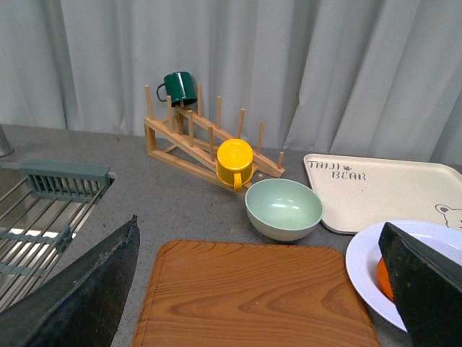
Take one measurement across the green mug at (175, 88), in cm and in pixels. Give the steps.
Physical size ≈ 10.5 cm
Opposite edges: (155, 91), (195, 87)
Apparent size = √((195 − 155)² + (91 − 87)²) = 40 px
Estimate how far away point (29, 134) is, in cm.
78.6
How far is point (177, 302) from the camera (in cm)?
38.6
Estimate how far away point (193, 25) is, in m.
0.648
